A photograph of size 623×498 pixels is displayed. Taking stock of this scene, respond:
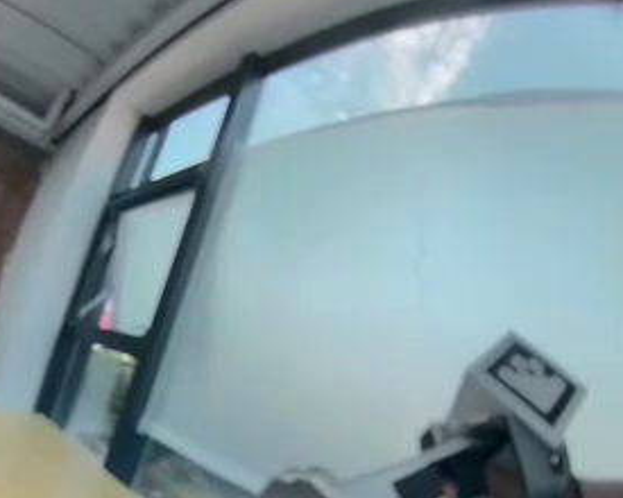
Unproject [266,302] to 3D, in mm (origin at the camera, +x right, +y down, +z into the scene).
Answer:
(-143, 172, 1140)

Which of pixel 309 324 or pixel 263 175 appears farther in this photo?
pixel 263 175

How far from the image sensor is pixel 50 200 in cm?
192.8

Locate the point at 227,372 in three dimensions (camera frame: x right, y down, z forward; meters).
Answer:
(-0.258, 0.403, 1.066)

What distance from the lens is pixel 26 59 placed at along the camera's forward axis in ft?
6.64

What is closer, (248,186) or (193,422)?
(193,422)

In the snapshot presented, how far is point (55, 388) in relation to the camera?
4.745ft

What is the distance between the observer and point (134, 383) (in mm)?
1053

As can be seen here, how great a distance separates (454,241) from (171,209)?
4.346ft

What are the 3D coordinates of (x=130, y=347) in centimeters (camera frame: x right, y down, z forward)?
(-72.1, 38.7, 122.2)

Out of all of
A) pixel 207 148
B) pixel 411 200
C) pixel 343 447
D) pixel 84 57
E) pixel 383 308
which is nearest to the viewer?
pixel 343 447

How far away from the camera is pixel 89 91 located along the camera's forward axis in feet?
6.99

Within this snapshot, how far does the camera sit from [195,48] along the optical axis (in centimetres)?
177.3

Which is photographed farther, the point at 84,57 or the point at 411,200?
the point at 84,57

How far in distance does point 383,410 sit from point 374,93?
1119 mm

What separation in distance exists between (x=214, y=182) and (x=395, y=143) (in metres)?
0.70

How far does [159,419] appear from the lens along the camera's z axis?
105.7 cm

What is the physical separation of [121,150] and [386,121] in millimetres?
1676

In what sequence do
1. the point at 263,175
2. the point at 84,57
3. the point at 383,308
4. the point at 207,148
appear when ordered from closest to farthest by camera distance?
the point at 383,308 → the point at 263,175 → the point at 207,148 → the point at 84,57

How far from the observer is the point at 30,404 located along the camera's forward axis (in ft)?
4.33

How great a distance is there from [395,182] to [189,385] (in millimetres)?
960

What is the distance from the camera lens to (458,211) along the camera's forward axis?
1.02 m

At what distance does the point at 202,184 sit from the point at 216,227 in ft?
0.64
